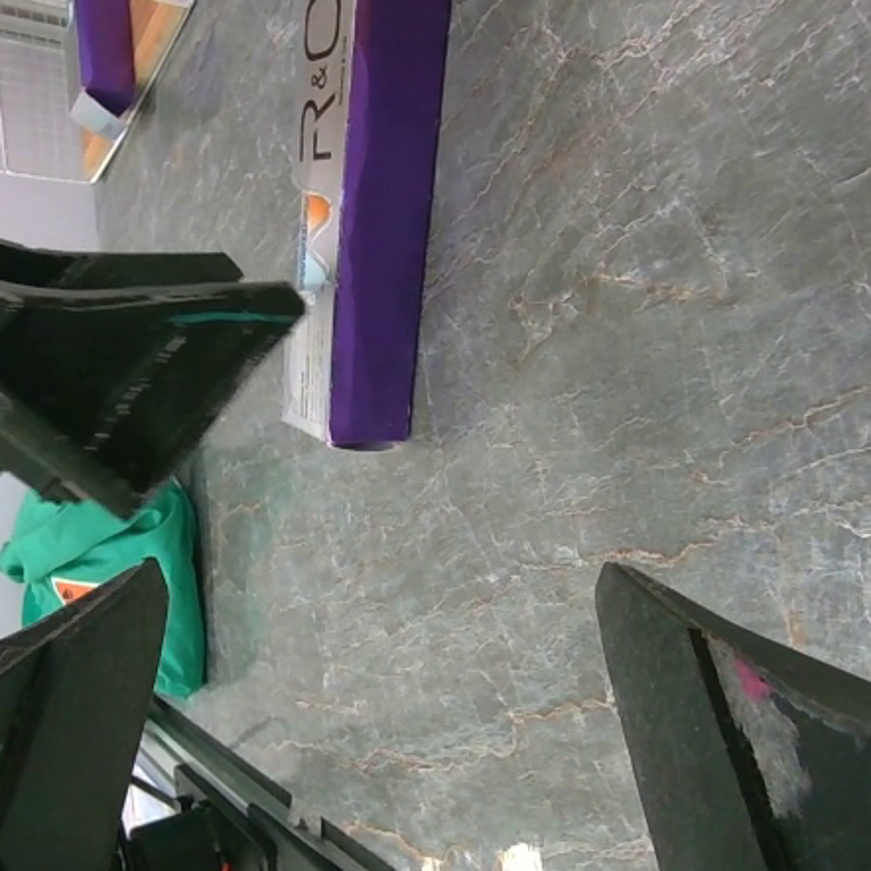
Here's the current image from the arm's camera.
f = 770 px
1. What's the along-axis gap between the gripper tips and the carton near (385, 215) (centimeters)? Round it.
19 centimeters
